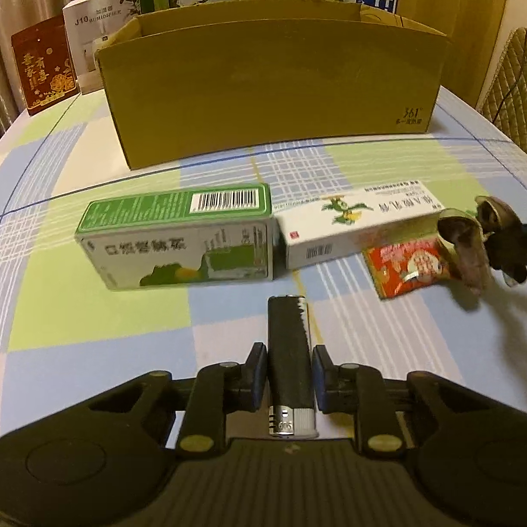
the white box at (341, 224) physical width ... 1.7 in.
